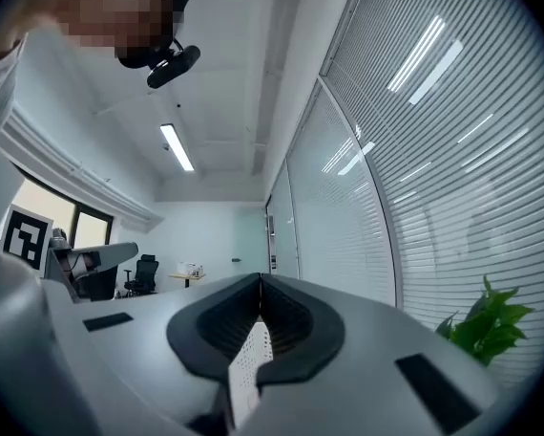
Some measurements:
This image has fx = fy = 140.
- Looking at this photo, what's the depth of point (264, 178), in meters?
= 3.56
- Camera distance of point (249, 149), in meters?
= 2.94
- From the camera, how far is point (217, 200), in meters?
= 3.62
